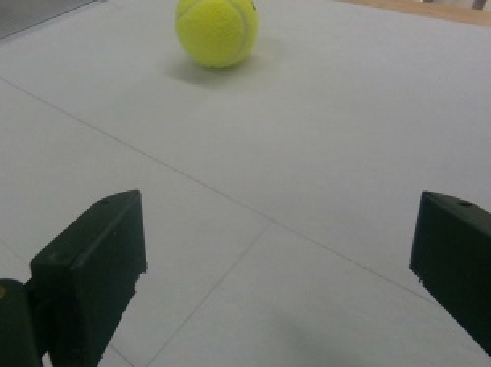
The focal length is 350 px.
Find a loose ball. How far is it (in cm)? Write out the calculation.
Location: (218, 29)
Edges: (177, 34), (256, 34)
Size in pixels = 256 - 177 = 79 px
Actual size ≈ 6.1 cm
Distance = focal length * actual size / size in pixels = 350 * 6.1 / 79 = 27.0 cm
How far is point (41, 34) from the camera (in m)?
0.38
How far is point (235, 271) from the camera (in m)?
0.17
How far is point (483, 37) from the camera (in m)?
0.31
